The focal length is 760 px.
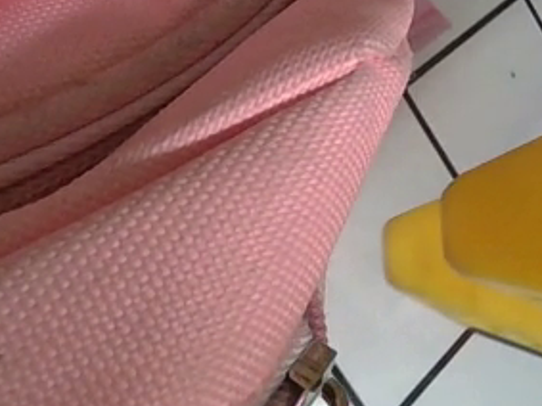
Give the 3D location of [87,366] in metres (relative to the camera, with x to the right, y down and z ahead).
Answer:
(-0.014, 0.013, 0.059)

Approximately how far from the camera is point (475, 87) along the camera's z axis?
13.38 inches

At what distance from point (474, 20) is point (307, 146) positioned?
0.970 feet

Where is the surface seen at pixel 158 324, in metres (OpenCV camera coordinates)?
(-0.009, 0.010, 0.062)

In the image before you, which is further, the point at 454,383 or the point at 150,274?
the point at 454,383

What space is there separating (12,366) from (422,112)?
0.28 meters

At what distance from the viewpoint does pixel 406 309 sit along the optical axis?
0.30m

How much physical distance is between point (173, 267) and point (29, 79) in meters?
0.04

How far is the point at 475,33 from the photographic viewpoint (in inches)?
13.58

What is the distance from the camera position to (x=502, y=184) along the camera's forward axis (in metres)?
0.11

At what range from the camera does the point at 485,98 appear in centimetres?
34.2

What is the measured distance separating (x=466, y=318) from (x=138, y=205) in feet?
0.39

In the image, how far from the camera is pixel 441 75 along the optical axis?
1.083 feet

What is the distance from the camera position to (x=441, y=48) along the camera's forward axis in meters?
0.33

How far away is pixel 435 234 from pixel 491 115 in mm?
194

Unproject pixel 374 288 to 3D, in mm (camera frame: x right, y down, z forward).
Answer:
(41, 33, 296)

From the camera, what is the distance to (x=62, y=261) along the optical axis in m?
0.06

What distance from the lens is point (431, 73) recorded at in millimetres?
328
